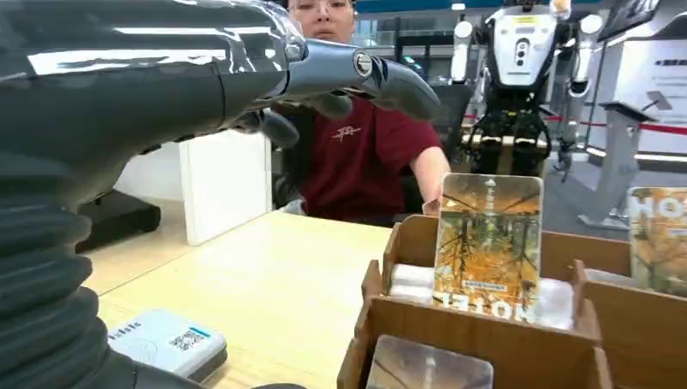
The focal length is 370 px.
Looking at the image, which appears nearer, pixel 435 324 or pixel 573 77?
pixel 435 324

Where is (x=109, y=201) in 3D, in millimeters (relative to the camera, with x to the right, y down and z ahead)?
(-359, 11, 559)

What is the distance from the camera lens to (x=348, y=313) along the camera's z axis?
0.351 m

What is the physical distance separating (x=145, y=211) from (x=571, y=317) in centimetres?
55.1

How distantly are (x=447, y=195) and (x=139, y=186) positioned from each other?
714 millimetres

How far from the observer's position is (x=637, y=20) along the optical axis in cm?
365.9

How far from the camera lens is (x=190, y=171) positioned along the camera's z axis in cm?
48.0

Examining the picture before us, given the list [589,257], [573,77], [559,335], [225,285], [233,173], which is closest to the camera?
[559,335]

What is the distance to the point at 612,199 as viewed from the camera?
2570mm

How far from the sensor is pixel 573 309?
18.0cm

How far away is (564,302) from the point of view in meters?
0.184

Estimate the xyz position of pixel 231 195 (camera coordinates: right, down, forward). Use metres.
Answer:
(-0.171, 0.001, 0.561)

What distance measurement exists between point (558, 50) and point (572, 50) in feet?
0.207

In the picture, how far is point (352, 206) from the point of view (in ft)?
2.848

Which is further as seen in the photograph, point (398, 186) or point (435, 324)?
point (398, 186)

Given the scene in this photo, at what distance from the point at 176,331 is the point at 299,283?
15.9 cm

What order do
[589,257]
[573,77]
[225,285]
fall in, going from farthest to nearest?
1. [573,77]
2. [225,285]
3. [589,257]

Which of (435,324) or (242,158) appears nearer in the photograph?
(435,324)

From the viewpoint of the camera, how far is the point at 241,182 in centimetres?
57.8

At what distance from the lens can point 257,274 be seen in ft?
1.400

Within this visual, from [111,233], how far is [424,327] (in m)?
0.490

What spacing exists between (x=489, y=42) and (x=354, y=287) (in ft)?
5.916

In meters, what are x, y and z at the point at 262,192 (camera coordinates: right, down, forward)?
(-0.140, -0.003, 0.634)
